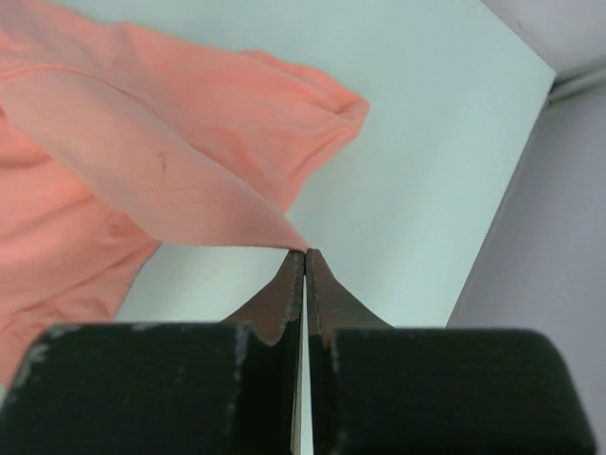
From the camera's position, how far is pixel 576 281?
367 millimetres

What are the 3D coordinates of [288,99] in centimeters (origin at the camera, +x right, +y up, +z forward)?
(-2.0, 14.0, 38.4)

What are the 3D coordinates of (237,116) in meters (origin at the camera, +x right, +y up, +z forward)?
(-0.068, 0.114, 0.360)

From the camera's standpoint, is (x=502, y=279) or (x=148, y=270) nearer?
(x=148, y=270)

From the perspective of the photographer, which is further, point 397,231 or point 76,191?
point 397,231

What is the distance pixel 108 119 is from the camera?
1.015 feet

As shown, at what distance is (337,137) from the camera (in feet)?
1.29

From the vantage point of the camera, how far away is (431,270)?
430 millimetres

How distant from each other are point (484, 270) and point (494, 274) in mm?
15

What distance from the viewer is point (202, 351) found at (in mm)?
34

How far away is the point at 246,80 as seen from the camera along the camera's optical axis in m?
0.36

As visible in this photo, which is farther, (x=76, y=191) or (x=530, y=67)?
(x=530, y=67)

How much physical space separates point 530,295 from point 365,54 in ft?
1.06

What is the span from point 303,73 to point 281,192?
0.421 feet

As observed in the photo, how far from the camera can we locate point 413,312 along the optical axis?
0.42 metres

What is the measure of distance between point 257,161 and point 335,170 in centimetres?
8.9

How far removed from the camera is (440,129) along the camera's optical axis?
0.45 meters
